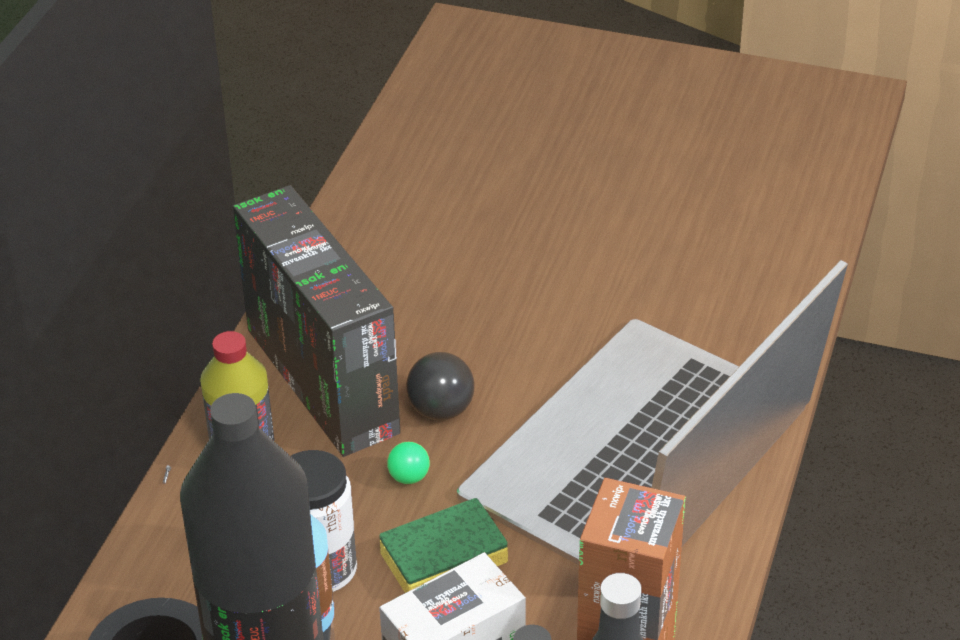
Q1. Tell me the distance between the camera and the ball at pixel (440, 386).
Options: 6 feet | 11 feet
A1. 6 feet

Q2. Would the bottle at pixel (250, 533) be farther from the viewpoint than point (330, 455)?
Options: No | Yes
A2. No

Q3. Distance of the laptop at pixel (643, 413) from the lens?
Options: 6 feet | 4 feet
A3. 6 feet

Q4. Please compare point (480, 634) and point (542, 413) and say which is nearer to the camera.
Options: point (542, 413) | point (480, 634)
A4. point (480, 634)

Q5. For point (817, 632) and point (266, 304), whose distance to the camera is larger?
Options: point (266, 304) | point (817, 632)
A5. point (817, 632)

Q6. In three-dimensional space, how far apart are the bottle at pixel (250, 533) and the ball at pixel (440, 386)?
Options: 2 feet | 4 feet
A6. 2 feet

